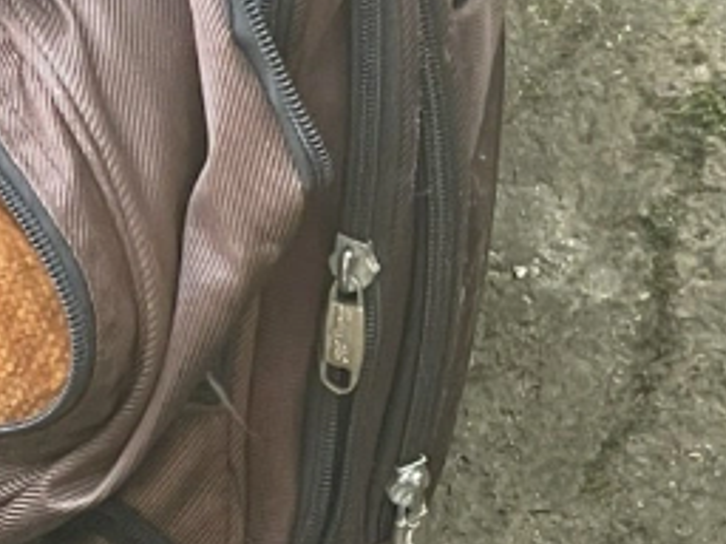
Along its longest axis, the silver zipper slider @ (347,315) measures 0.037 metres.
